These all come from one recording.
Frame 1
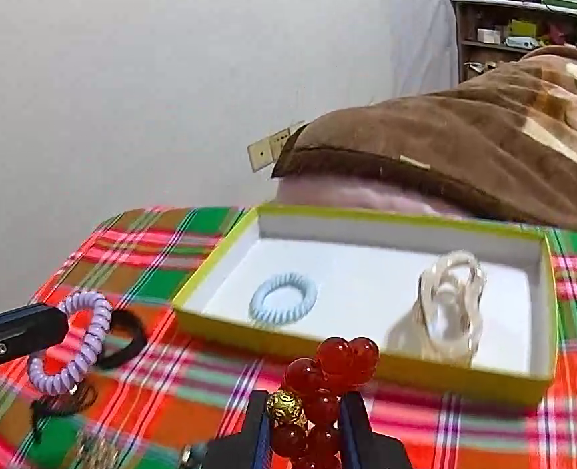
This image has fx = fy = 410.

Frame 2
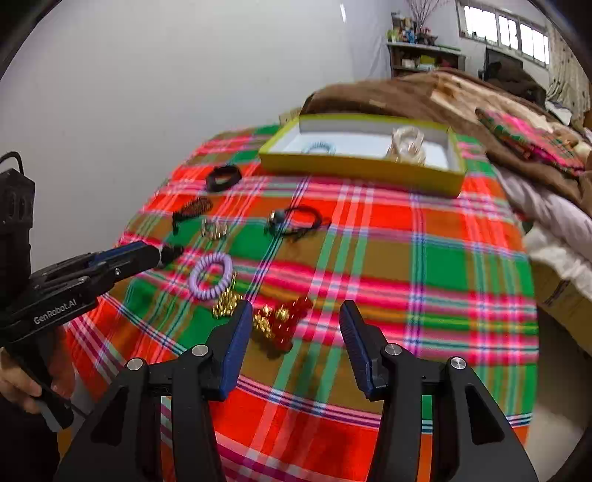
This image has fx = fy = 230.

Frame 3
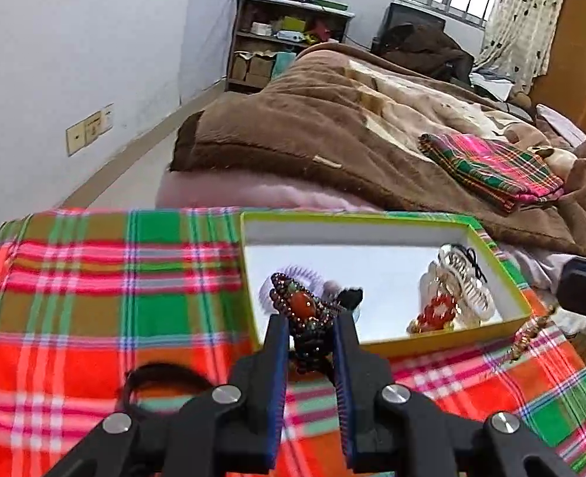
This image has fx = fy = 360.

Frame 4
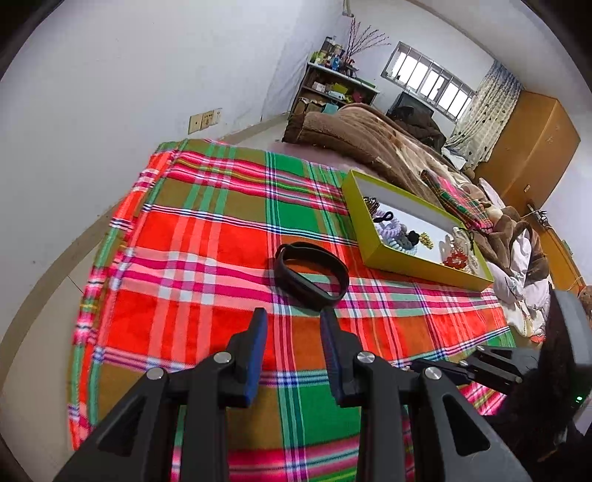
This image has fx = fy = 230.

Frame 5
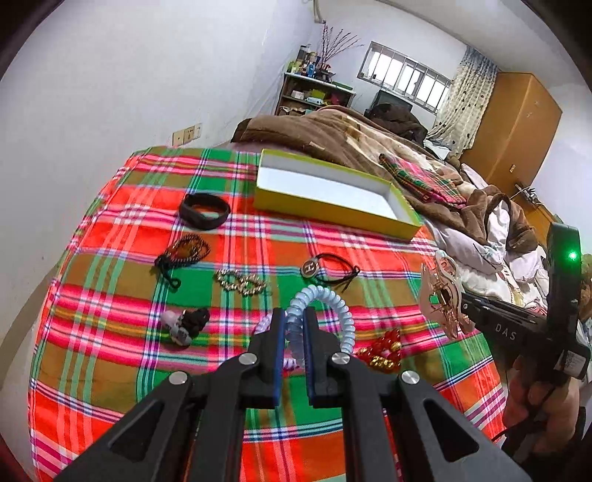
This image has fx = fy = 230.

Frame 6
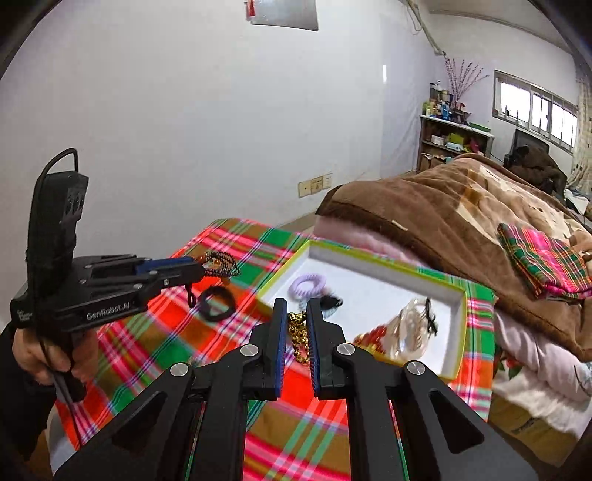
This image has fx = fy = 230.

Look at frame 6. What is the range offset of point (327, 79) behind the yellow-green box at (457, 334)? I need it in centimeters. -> 74.2 cm
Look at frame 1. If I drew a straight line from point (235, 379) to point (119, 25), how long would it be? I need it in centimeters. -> 94.5 cm
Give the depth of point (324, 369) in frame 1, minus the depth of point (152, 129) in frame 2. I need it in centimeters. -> -59.3 cm
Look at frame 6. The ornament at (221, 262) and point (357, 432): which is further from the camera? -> the ornament at (221, 262)
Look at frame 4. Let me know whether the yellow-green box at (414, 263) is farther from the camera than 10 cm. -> yes
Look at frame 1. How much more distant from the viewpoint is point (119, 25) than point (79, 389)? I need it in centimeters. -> 57.4 cm
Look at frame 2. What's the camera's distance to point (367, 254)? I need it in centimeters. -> 19.8 cm
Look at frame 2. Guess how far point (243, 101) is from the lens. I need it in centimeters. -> 92.7 cm
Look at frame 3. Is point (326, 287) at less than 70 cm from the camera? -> yes
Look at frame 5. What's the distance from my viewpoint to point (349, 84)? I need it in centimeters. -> 198.9 cm
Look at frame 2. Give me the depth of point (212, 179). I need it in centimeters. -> 32.4 cm
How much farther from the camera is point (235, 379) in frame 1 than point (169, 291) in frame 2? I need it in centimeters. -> 5.7 cm
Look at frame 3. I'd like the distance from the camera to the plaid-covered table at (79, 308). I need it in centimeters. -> 25.3 cm
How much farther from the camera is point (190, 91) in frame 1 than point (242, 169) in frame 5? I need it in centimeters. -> 69.2 cm
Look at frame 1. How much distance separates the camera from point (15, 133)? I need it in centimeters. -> 76.4 cm
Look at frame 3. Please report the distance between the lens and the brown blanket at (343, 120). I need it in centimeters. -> 65.1 cm
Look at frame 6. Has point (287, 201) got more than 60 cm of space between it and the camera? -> yes
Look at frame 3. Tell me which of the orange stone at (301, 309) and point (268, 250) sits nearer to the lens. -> the orange stone at (301, 309)
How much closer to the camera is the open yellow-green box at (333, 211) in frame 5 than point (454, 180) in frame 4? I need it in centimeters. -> 92.2 cm
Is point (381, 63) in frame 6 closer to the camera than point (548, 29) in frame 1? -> yes
